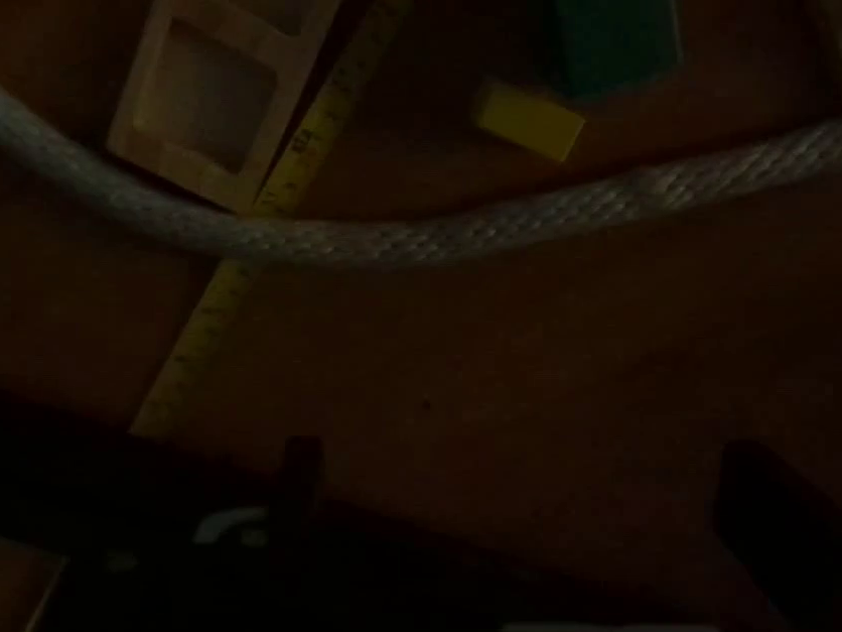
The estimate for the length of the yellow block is 4 centimeters.
